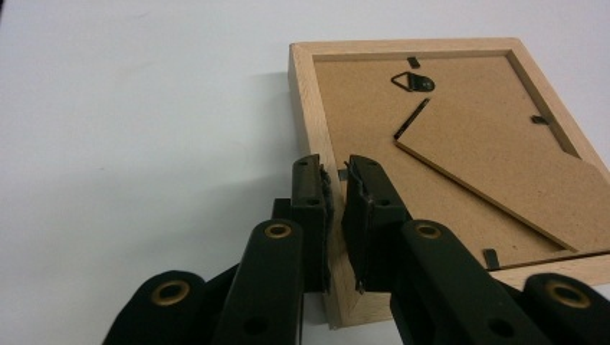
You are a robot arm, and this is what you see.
- Depth to point (399, 276), please.
- approximately 3.0 inches
- Of point (550, 46) and point (268, 137), which lies nearer to the camera?
- point (268, 137)
- Point (484, 209) or point (183, 104): which one is nearer the camera?
- point (484, 209)
- From the camera, how far is point (158, 91)?
- approximately 6.4 inches
- What distance is there between point (268, 137) and point (469, 45)?
- approximately 4.9 inches
- What's the distance from my viewpoint to point (469, 45)?
- approximately 6.9 inches
